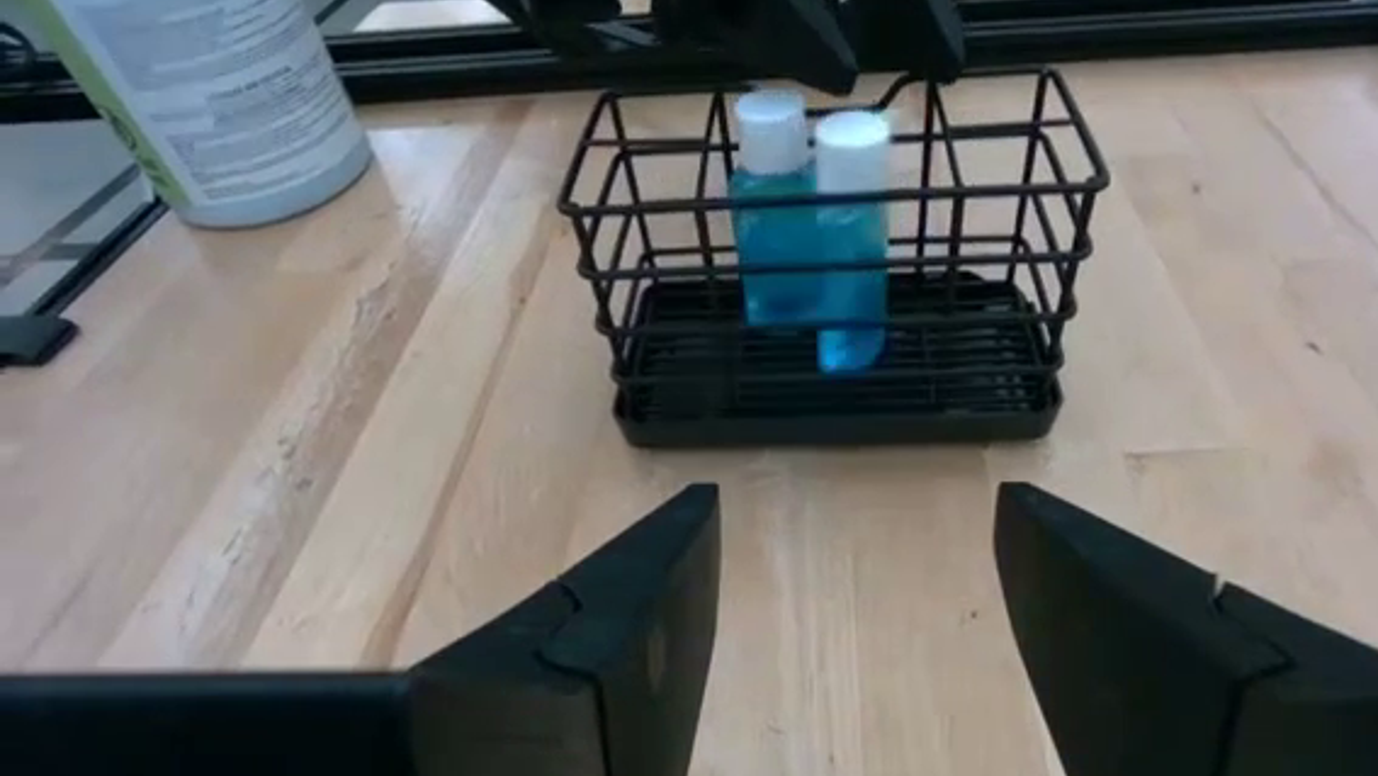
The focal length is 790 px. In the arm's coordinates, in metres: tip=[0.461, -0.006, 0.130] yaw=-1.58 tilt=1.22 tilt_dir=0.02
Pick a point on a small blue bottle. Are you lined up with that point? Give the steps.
Small blue bottle: at (774, 229)
Going straight down, the gripper lands: below the picture
Offset right in the picture ~ -0.016 m
Offset up in the picture ~ 0.141 m
Picture right, in the arm's axes = (cos(yaw), sin(yaw)) = (cos(-1.58), sin(-1.58)) = (-0.009, -1.000)
Picture up, in the arm's axes = (-sin(yaw), cos(yaw)) = (1.000, -0.009)
Move = offset right * picture right + offset up * picture up = -0.016 * (-0.009, -1.000) + 0.141 * (1.000, -0.009) = (0.141, 0.015) m
Goal = tip + move = (0.461, -0.006) + (0.141, 0.015) = (0.602, 0.009) m
Length of the move = sqrt(0.141**2 + 0.015**2) = 0.142 m
Lined up (within 0.02 m)? 0.142 >= 0.02, so no
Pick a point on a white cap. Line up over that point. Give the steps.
White cap: at (769, 108)
Going straight down, the gripper lands: below the picture
Offset right in the picture ~ -0.016 m
Offset up in the picture ~ 0.167 m
Picture right, in the arm's axes = (cos(yaw), sin(yaw)) = (cos(-1.58), sin(-1.58)) = (-0.009, -1.000)
Picture up, in the arm's axes = (-sin(yaw), cos(yaw)) = (1.000, -0.009)
Move = offset right * picture right + offset up * picture up = -0.016 * (-0.009, -1.000) + 0.167 * (1.000, -0.009) = (0.167, 0.014) m
Goal = tip + move = (0.461, -0.006) + (0.167, 0.014) = (0.628, 0.008) m
Length of the move = sqrt(0.167**2 + 0.014**2) = 0.168 m
Lined up already (within 0.02 m)? 0.168 >= 0.02, so no
